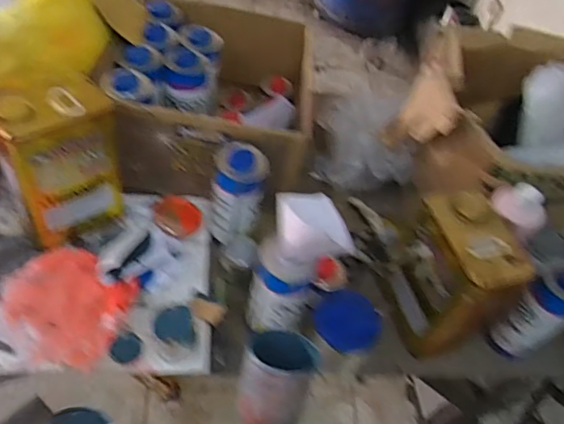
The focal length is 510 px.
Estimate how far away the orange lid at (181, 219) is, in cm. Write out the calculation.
Edges: (152, 217), (203, 217)
Actual size ≈ 9.6 cm
Size in pixels = 203 − 152 = 51 px
Depth = focal length × actual size ÷ size in pixels = 510 × 9.6 ÷ 51 = 96.0 cm
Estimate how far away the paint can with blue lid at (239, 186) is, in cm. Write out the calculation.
Edges: (236, 141), (225, 244)
Actual size ≈ 18.2 cm
Size in pixels = √((236 − 225)² + (244 − 141)²) = 104 px
Depth = focal length × actual size ÷ size in pixels = 510 × 18.2 ÷ 104 = 89.2 cm
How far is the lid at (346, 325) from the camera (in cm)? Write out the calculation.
Edges: (313, 321), (381, 321)
Actual size ≈ 10.6 cm
Size in pixels = 381 − 313 = 68 px
Depth = focal length × actual size ÷ size in pixels = 510 × 10.6 ÷ 68 = 79.5 cm
